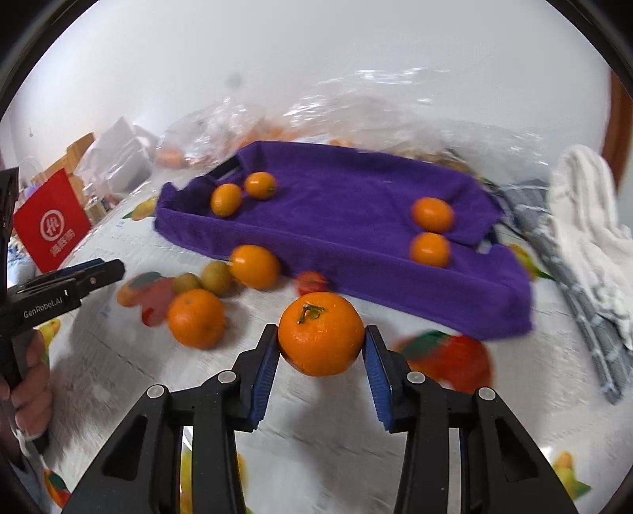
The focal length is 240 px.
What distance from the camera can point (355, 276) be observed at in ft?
0.553

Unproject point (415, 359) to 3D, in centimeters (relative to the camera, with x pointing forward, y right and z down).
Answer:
(14.3, 6.1, 5.9)

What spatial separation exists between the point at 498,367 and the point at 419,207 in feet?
0.534

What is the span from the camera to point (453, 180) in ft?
0.868

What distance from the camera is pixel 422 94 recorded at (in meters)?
0.265

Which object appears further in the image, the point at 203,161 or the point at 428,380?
the point at 203,161

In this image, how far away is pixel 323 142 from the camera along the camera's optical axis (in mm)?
326

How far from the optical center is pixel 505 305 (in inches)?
5.31

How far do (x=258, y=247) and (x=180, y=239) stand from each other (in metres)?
0.103

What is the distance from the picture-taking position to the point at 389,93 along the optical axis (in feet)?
0.960

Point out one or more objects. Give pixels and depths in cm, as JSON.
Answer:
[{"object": "purple towel-lined tray", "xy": [396, 273], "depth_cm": 15.7}, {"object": "large round stem-topped orange", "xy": [321, 333], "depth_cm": 10.0}]

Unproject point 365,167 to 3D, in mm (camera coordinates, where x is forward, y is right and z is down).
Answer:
(305, 59, -137)

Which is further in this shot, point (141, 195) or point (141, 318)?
point (141, 195)

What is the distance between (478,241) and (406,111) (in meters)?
0.233

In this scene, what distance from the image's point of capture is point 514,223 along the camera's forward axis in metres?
0.252

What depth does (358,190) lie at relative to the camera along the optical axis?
281 mm

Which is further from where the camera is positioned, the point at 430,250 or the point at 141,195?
the point at 141,195

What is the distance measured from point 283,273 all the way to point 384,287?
7.8 cm
